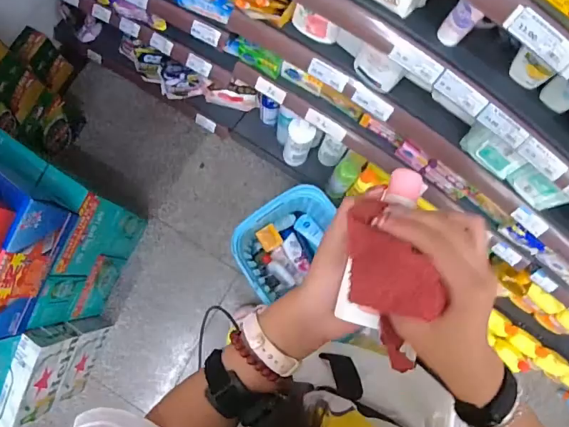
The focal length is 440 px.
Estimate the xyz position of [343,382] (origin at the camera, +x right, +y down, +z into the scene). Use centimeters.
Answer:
(6.4, 19.2, 47.4)

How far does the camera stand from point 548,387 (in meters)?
1.473

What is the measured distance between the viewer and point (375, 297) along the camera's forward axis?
264 millimetres

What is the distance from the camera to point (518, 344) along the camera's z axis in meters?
1.331

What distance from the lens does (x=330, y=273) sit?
328mm

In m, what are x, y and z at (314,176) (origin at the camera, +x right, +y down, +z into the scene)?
(0.094, -0.119, 1.428)

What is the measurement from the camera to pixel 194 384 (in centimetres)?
35.9

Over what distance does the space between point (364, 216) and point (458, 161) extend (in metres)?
0.602

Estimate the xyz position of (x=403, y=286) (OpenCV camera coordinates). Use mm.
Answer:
(73, 44, 261)

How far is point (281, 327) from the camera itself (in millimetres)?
341

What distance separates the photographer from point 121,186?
149.8 cm

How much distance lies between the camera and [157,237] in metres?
1.496

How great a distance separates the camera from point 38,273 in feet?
2.880
